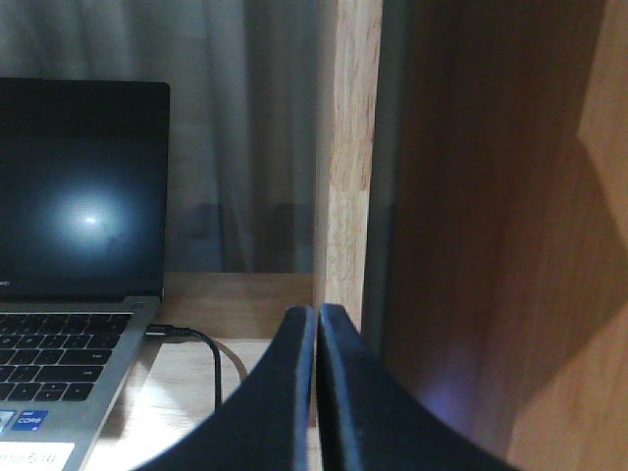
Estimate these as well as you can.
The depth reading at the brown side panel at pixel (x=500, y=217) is 39.0 centimetres.
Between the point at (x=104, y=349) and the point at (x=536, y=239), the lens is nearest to the point at (x=536, y=239).
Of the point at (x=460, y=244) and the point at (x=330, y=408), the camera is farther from the point at (x=460, y=244).
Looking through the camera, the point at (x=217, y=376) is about 40.3 centimetres away.
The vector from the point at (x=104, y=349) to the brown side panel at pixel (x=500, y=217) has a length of 34.4 centimetres.
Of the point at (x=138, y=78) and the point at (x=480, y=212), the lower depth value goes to the point at (x=480, y=212).
